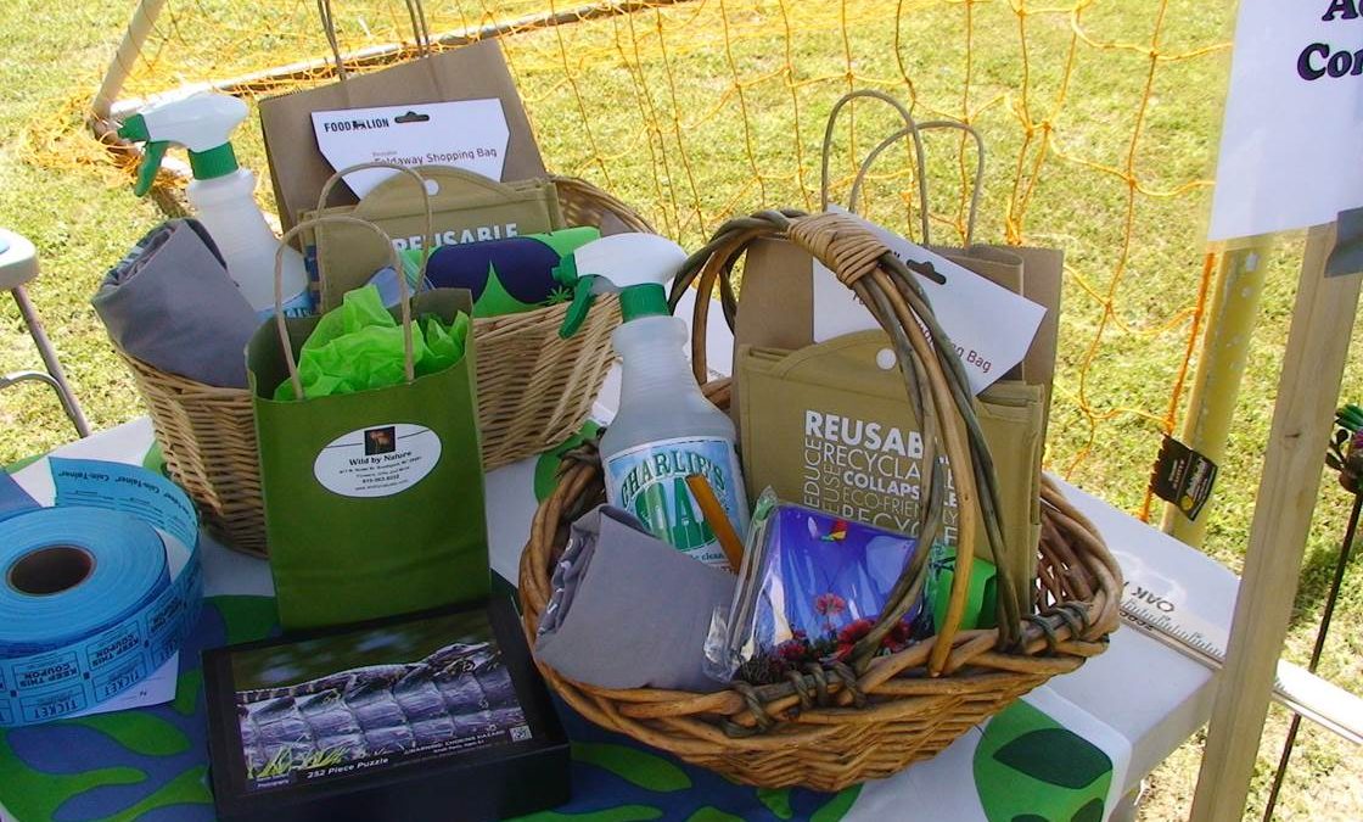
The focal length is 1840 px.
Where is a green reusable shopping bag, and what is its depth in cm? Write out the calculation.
Location: (370, 479)
Edge pixels: (349, 217), (377, 614)
Apparent span = √((377 - 349)² + (614 - 217)²) = 398 px
Physical span ≈ 27.7 cm
Distance = focal length · physical span / apparent span = 1840 · 27.7 / 398 = 128.1 cm
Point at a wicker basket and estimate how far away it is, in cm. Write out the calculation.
Location: (864, 686)
Edge pixels: (848, 784), (864, 231)
Apparent span = √((864 - 848)² + (784 - 231)²) = 553 px
Physical span ≈ 34.0 cm
Distance = focal length · physical span / apparent span = 1840 · 34.0 / 553 = 113.1 cm
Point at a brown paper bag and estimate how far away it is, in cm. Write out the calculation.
Location: (377, 91)
Edge pixels: (265, 149), (514, 87)
Apparent span = √((514 - 265)² + (149 - 87)²) = 257 px
Physical span ≈ 22.6 cm
Distance = focal length · physical span / apparent span = 1840 · 22.6 / 257 = 161.8 cm
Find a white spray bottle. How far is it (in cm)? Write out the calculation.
Location: (656, 397)
Edge pixels: (612, 236), (702, 560)
Apparent span = √((702 - 612)² + (560 - 236)²) = 336 px
Physical span ≈ 23.3 cm
Distance = focal length · physical span / apparent span = 1840 · 23.3 / 336 = 127.6 cm
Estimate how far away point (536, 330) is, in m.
1.42
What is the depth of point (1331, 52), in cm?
112.3
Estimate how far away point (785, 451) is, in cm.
129.0
